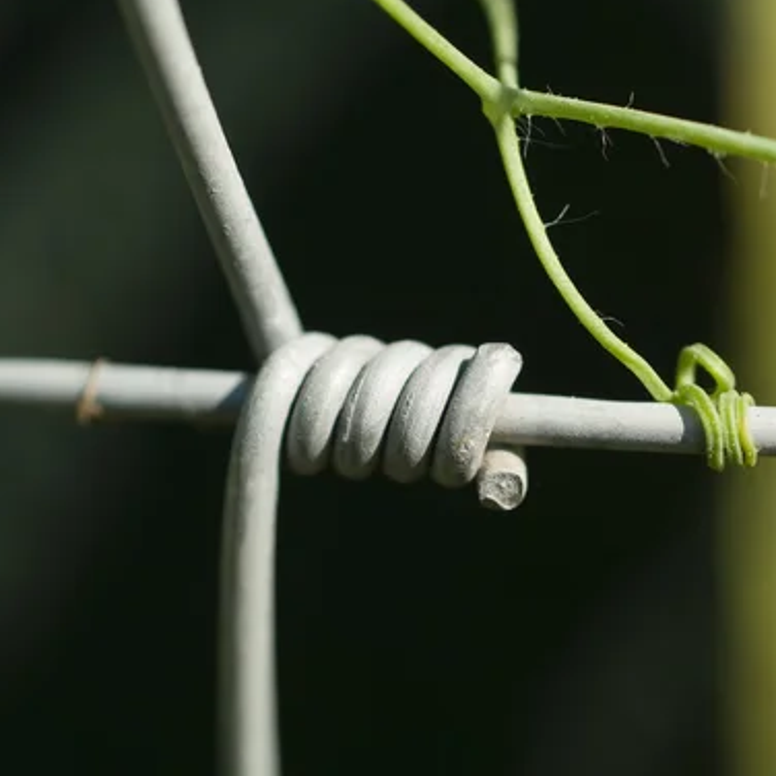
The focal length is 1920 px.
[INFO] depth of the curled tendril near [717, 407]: 3.8 inches.
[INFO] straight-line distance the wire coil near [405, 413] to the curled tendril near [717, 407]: 0.6 inches.
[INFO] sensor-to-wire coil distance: 3.8 inches.
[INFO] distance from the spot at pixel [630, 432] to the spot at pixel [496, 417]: 0.3 inches.
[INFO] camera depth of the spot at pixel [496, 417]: 3.8 inches.
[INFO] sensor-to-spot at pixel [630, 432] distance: 3.7 inches.
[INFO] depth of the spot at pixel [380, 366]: 3.8 inches.
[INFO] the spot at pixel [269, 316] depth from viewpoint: 4.0 inches.
